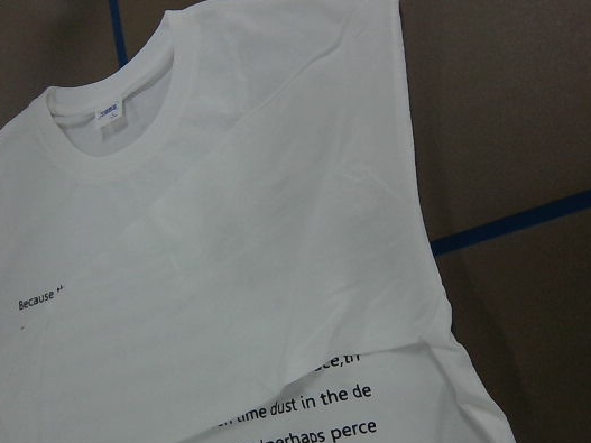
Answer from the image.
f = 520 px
> Say how much deeper the surface at 89,183 sits than the surface at 478,389.
[1] 34.4 cm
[2] 17.7 cm
[3] 66.9 cm
2
> How far away does the surface at 443,245 sit from the point where this was shot?
[1] 22.4 cm
[2] 32.7 cm
2
> I'd like the distance from the camera to the surface at 514,418.
[1] 305.0 cm
[2] 64.1 cm
[3] 29.4 cm
[4] 139.8 cm
3
> Quick check: how far is the surface at 405,199 from the surface at 526,113?
[1] 14.2 cm
[2] 9.0 cm
[3] 5.7 cm
[4] 22.4 cm
2
> How far does the surface at 89,183 sit from the surface at 547,222?
[1] 55.6 cm
[2] 37.5 cm
2
> the depth at the surface at 547,222?
[1] 30.3 cm
[2] 15.6 cm
1
> Camera distance of the surface at 405,199?
[1] 89.3 cm
[2] 146.7 cm
[3] 54.4 cm
[4] 33.1 cm
4
